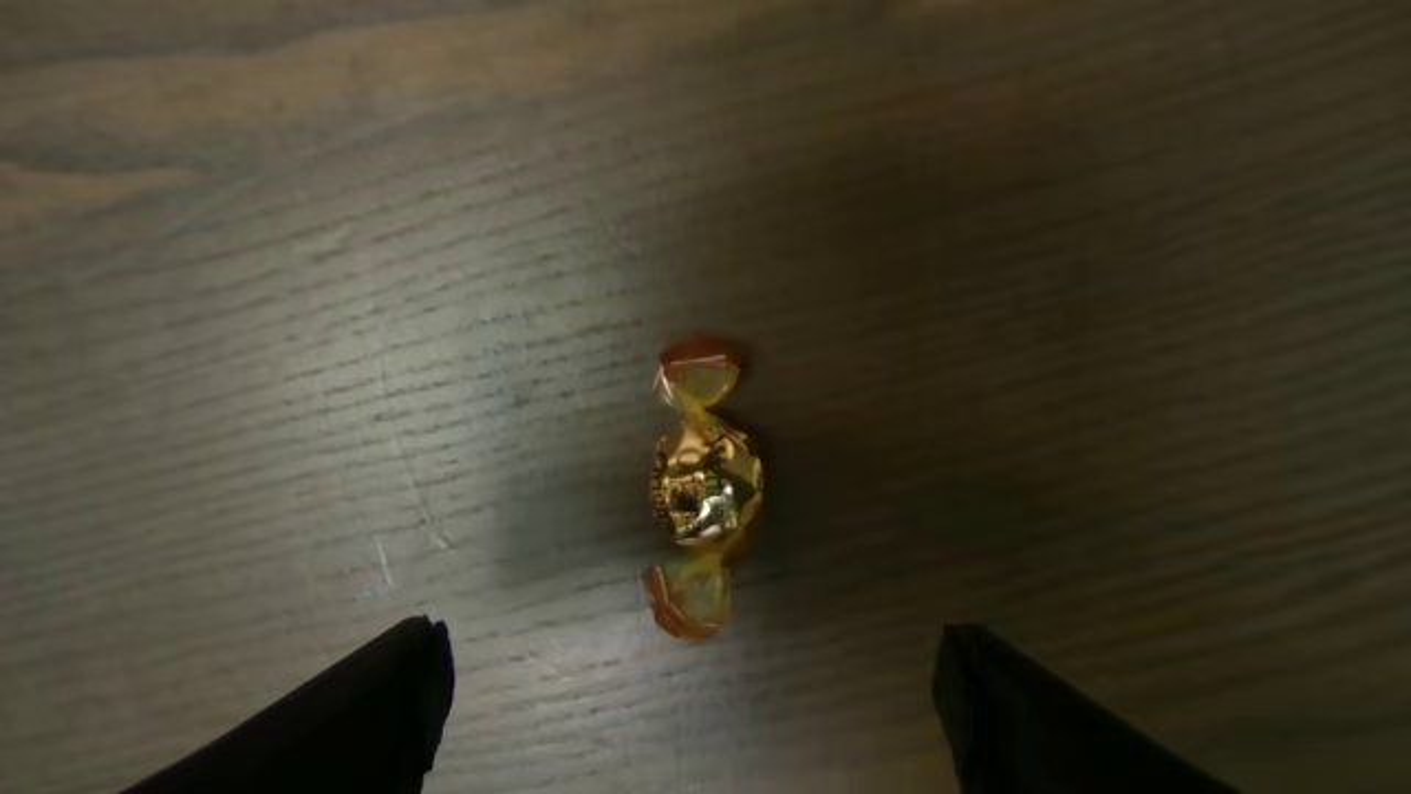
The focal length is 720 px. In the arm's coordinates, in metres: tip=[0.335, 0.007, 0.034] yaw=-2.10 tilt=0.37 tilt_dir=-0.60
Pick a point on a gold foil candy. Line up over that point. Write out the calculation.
Gold foil candy: pixel (706, 486)
Spot straight below the gripper: (699, 543)
Offset right in the image ≈ 0.001 m
Offset up in the image ≈ 0.011 m
Image right, in the arm's axes = (cos(yaw), sin(yaw)) = (cos(-2.10), sin(-2.10)) = (-0.505, -0.863)
Image up, in the arm's axes = (-sin(yaw), cos(yaw)) = (0.863, -0.505)
Move = offset right × image right + offset up × image up = 0.001 × (-0.505, -0.863) + 0.011 × (0.863, -0.505) = (0.009, -0.006) m
Target = tip + move = (0.335, 0.007) + (0.009, -0.006) = (0.344, 0.001) m
Length of the move = √(0.009² + (-0.006)²) = 0.011 m
Lined up already (within 0.02 m)? 0.011 < 0.02, so yes
